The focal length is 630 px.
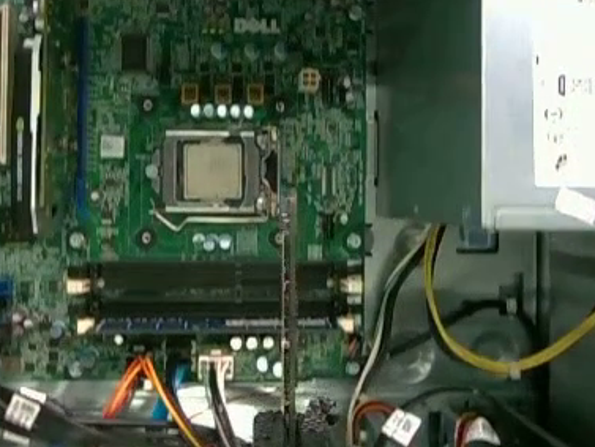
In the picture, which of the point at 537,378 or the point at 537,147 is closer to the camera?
the point at 537,147

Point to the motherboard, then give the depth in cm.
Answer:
[142,11], 34.6 cm

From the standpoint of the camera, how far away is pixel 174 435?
0.31 metres

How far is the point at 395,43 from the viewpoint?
1.095 ft

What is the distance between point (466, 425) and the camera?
0.32 meters

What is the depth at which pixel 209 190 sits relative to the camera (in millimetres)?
348

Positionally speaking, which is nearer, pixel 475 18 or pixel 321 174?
pixel 475 18

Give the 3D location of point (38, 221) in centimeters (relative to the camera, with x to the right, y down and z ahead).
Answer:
(-11.9, -0.1, 27.9)

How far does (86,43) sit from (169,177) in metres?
0.09

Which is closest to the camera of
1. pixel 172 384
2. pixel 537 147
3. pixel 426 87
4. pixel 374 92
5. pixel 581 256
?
pixel 537 147

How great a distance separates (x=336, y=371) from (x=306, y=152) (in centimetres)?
12.7

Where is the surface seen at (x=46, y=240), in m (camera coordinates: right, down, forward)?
(-0.141, 0.010, 0.342)

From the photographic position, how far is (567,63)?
8.97 inches

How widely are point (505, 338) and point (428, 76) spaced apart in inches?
7.30

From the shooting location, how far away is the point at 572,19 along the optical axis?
0.746ft

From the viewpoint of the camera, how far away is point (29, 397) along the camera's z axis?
27.4cm

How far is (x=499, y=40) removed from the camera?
0.23m

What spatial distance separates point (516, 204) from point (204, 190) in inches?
6.98
